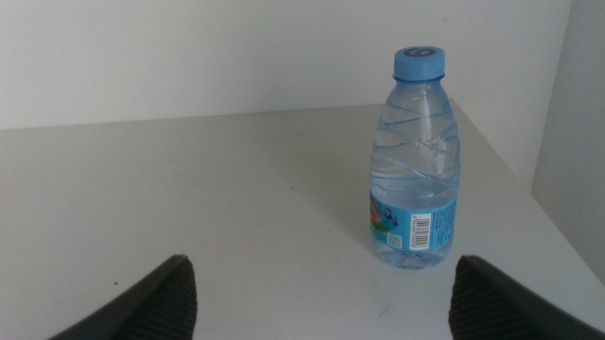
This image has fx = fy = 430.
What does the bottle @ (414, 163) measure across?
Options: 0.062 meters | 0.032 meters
0.062 meters
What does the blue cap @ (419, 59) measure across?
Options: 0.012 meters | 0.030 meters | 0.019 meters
0.030 meters
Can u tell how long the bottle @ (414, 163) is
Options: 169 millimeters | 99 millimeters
169 millimeters
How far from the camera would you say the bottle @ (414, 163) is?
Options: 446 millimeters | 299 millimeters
299 millimeters
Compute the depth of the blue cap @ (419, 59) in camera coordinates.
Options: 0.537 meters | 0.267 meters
0.267 meters
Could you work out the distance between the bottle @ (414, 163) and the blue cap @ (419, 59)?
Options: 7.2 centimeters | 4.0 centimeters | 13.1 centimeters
7.2 centimeters
